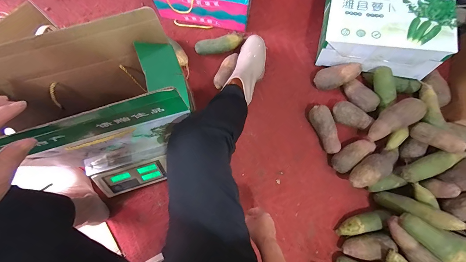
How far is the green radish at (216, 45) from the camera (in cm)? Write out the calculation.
Edges: (194, 50), (243, 38)
Actual span ≈ 18.3 cm
Apparent span = √((243 − 194)² + (50 − 38)²) = 50 px
Focal length ≈ 210 px
Depth = focal length × actual span / apparent span = 210 × 18.3 / 50 = 76.9 cm
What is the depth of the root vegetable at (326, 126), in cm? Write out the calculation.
Edges: (315, 105), (335, 153)
Actual span ≈ 17.5 cm
Apparent span = √((335 − 315)² + (153 − 105)²) = 52 px
Depth = focal length × actual span / apparent span = 210 × 17.5 / 52 = 70.7 cm
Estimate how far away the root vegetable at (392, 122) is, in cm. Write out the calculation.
Edges: (366, 136), (426, 106)
Actual span ≈ 21.1 cm
Apparent span = √((426 − 366)² + (136 − 106)²) = 67 px
Depth = focal length × actual span / apparent span = 210 × 21.1 / 67 = 66.1 cm
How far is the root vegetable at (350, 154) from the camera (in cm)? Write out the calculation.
Edges: (333, 168), (369, 141)
Actual span ≈ 15.0 cm
Apparent span = √((369 − 333)² + (168 − 141)²) = 45 px
Depth = focal length × actual span / apparent span = 210 × 15.0 / 45 = 70.0 cm
